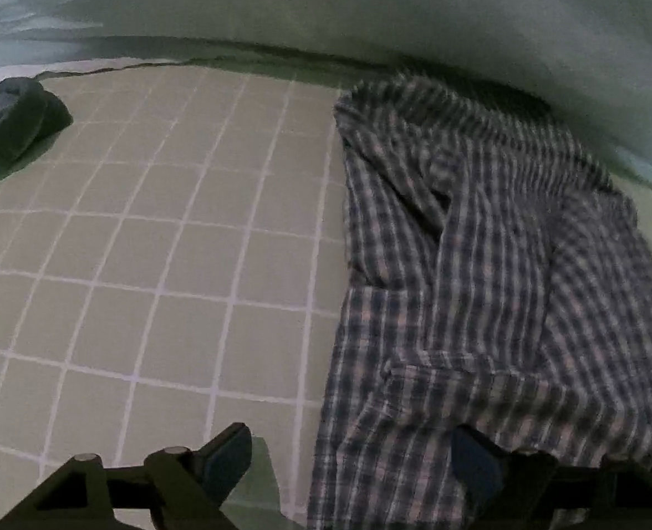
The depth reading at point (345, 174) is 9.3 inches.
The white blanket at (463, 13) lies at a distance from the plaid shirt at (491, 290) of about 8.3 inches.
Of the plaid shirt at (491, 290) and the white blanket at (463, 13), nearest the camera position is the plaid shirt.
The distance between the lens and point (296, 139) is 10.7 inches.
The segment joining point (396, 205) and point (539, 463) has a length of 6.1 inches.
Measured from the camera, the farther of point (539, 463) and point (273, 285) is point (273, 285).
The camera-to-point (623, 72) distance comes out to 9.9 inches.
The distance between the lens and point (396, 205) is 8.4 inches.
